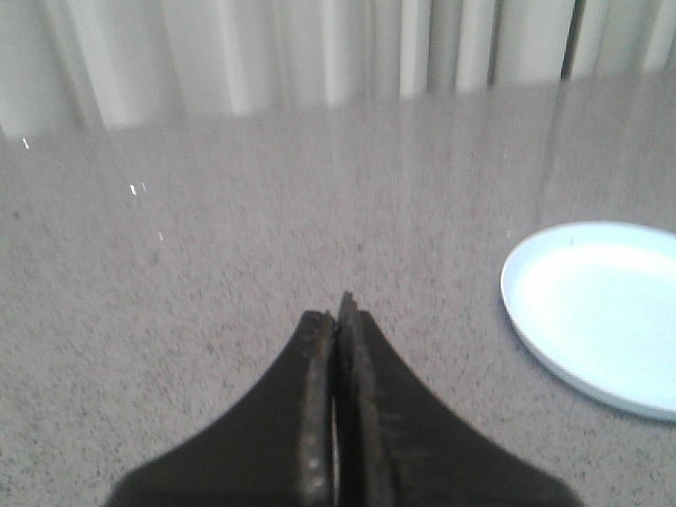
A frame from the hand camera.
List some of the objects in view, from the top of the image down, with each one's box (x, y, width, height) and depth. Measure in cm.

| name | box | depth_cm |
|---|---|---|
| white curtain | [0, 0, 676, 137] | 68.5 |
| white plate | [501, 222, 175, 198] | 38.6 |

